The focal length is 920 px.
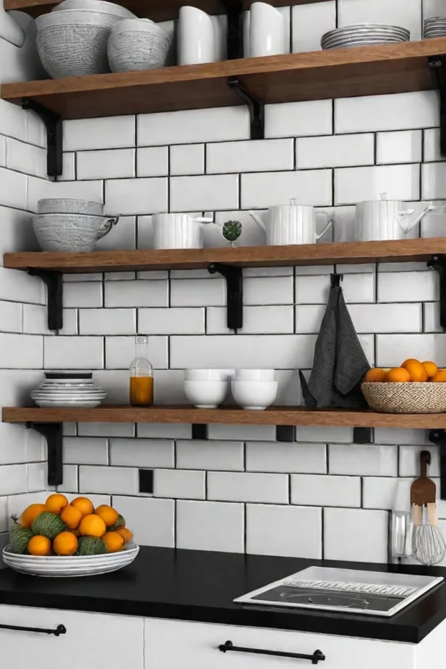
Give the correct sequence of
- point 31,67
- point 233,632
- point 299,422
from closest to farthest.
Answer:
point 233,632
point 299,422
point 31,67

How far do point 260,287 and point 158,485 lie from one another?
2.08ft

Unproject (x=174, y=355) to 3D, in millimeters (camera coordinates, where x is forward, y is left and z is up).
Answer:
(2634, 139, -59)

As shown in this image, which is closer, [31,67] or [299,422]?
[299,422]

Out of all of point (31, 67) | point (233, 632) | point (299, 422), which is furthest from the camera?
point (31, 67)

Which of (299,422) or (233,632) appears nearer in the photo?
(233,632)

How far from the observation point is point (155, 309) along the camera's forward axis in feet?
8.71

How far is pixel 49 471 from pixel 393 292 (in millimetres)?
1117

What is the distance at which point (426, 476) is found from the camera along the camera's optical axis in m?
2.36

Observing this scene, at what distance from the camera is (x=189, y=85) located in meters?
2.44

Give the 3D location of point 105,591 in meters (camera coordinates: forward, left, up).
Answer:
(2.11, 0.27, -0.58)

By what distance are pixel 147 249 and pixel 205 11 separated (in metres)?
0.70

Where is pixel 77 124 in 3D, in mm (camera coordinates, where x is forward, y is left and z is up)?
(2754, 433, 626)

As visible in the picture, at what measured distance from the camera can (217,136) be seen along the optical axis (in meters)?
2.61

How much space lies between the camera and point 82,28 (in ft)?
8.20

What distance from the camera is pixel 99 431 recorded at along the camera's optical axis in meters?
2.70

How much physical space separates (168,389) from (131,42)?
0.95m

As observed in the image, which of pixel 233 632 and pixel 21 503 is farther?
pixel 21 503

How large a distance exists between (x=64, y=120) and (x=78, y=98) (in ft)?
0.70

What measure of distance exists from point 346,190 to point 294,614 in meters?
1.15

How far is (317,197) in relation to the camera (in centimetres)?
251

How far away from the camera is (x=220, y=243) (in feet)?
8.48

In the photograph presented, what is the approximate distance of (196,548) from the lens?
2.57 metres
